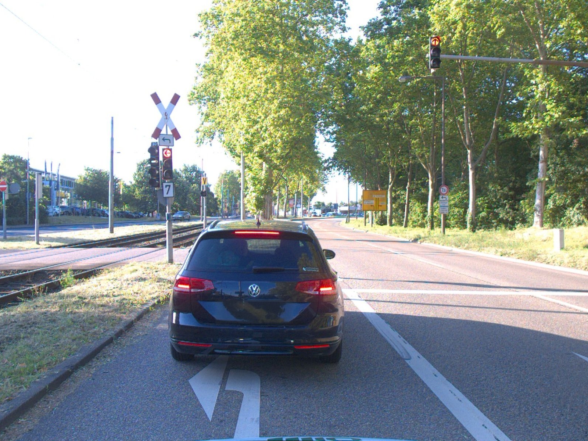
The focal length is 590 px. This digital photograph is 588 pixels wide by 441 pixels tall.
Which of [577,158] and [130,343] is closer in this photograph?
[130,343]

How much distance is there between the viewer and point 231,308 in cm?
544

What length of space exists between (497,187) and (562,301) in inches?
1696

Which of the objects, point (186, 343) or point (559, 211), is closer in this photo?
point (186, 343)

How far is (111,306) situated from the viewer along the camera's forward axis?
877cm

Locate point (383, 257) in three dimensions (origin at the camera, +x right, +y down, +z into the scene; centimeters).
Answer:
(331, 132, 2212)

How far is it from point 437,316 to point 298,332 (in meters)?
4.38

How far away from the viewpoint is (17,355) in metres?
5.64

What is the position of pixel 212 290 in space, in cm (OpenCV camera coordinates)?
(-74, 61, 536)

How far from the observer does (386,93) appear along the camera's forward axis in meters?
49.2

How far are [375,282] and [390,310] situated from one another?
4053 millimetres

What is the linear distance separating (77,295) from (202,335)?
527 cm

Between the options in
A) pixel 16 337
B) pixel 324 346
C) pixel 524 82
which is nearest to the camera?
pixel 324 346

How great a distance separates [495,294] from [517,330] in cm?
391

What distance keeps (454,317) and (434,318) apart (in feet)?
1.40

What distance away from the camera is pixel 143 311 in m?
8.64

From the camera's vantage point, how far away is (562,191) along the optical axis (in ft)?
122

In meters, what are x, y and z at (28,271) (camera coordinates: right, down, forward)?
(-7.07, 1.30, 15.68)

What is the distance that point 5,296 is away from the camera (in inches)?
413

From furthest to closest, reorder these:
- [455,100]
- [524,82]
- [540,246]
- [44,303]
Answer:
[455,100] > [524,82] > [540,246] > [44,303]

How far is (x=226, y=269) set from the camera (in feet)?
17.6

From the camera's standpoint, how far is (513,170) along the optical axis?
170 feet

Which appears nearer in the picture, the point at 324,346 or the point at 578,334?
the point at 324,346
